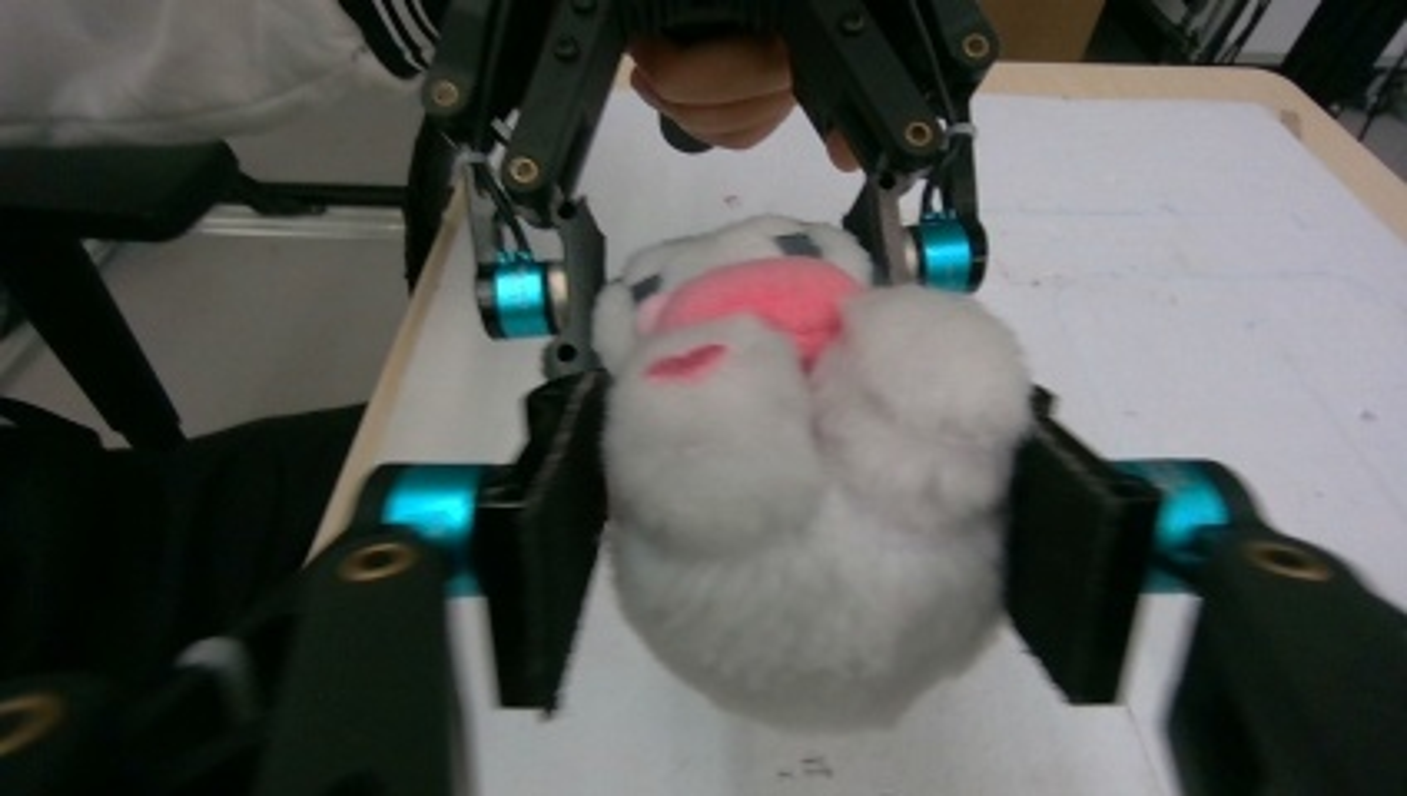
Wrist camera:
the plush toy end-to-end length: 72 mm.
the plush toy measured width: 46 mm.
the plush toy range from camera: 100 mm.
